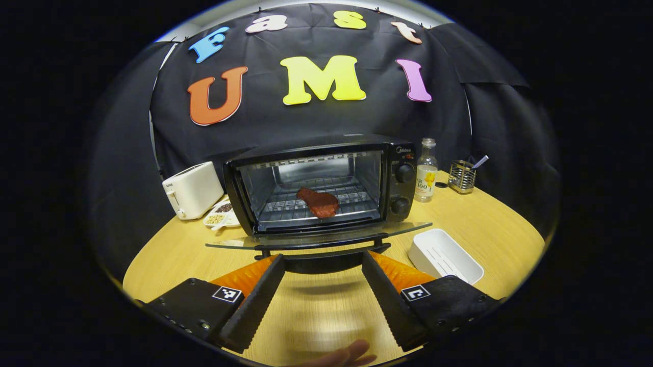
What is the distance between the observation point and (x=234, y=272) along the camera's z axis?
3.68 inches

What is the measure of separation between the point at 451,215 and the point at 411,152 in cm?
23.6

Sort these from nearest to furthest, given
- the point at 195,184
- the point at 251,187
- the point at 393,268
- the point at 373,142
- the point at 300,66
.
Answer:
1. the point at 393,268
2. the point at 373,142
3. the point at 251,187
4. the point at 195,184
5. the point at 300,66

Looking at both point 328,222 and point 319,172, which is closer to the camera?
point 328,222

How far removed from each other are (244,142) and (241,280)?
0.630 m

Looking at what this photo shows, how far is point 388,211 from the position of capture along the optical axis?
28.6cm

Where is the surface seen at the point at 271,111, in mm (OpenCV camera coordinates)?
(-211, -335, 562)

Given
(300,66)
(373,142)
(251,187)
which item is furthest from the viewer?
(300,66)

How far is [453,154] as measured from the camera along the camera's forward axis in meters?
0.659

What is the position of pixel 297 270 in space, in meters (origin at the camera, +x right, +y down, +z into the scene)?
(-0.025, 0.090, 0.133)

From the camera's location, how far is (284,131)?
59.5cm

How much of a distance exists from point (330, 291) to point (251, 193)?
0.245 m

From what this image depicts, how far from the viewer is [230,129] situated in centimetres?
55.7

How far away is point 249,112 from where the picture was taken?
0.548 m

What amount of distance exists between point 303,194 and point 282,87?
52.4cm

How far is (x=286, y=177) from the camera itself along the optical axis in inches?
20.88

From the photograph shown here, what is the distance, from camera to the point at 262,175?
1.269 feet

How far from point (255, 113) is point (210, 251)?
570 mm

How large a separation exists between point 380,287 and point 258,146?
0.647 metres

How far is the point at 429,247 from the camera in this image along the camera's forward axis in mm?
237

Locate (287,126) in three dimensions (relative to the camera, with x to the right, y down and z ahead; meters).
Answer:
(-0.144, -0.267, 0.590)

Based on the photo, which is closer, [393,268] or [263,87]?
[393,268]
